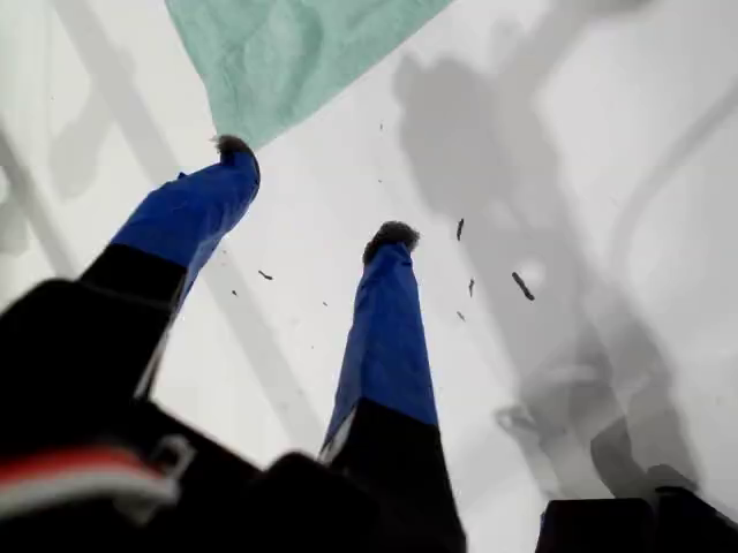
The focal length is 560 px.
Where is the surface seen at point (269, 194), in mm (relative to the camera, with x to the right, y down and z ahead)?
(-55, -48, 324)

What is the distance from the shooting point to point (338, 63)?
281 millimetres

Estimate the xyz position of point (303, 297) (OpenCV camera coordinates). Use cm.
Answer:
(-3.6, 1.2, 33.4)

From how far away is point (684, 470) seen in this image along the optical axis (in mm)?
257

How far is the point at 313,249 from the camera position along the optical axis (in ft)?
1.053

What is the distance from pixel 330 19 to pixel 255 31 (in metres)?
0.046

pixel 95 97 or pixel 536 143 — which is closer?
pixel 536 143

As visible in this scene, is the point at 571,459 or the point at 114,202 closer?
the point at 571,459

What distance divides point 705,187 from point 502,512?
0.637ft

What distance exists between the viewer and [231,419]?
0.391 m

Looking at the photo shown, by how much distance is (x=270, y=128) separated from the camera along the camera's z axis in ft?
1.018

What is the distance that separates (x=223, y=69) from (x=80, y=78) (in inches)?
4.59

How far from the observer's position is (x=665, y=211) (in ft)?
0.763

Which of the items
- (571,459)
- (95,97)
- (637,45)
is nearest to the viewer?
(637,45)

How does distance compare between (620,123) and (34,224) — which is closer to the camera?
(620,123)

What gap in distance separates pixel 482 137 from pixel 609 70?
0.057 metres

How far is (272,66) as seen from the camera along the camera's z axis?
29.8cm

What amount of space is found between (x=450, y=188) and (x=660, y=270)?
98 millimetres

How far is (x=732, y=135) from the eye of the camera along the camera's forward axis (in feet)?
0.703

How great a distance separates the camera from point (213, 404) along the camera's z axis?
395 mm

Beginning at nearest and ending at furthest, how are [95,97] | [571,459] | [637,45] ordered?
[637,45], [571,459], [95,97]

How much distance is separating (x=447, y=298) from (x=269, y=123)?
0.447 feet

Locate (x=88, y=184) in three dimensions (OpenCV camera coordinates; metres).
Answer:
(-0.189, -0.063, 0.390)
